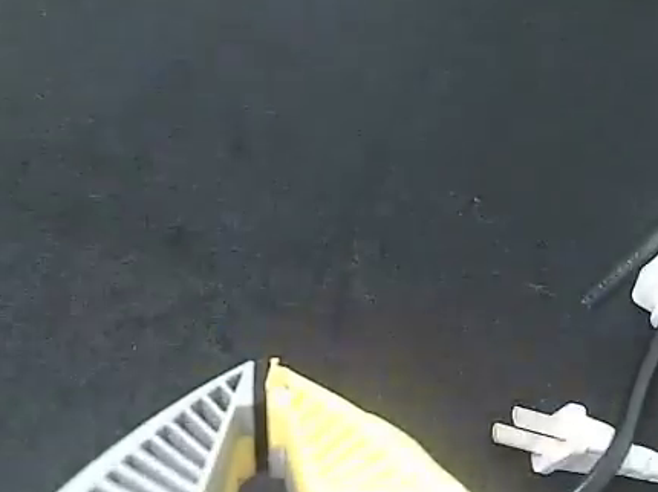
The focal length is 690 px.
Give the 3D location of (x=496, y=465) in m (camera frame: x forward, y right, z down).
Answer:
(0.203, 0.048, 0.064)

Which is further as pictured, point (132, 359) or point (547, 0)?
point (547, 0)

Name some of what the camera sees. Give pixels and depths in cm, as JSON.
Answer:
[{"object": "loose plug", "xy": [568, 442], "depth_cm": 19.2}, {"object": "black table", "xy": [132, 127], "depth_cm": 26.7}]

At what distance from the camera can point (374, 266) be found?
0.242 metres

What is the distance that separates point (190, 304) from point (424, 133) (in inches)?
4.92

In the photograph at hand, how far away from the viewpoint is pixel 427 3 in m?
0.347

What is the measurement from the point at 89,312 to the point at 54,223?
1.53 inches

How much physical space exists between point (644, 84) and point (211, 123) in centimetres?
20.1

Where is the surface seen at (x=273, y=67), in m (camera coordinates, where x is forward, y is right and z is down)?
(0.301, -0.024, -0.077)

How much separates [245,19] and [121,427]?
0.201 meters

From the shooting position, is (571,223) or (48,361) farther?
(571,223)

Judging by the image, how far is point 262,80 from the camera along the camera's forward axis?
295mm

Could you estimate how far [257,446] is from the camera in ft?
0.387

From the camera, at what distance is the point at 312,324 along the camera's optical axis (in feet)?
0.733

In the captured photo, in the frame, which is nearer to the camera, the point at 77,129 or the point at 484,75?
the point at 77,129

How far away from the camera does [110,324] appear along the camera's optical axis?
0.213 metres

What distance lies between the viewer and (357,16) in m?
0.333

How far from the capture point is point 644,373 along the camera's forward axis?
0.726 ft
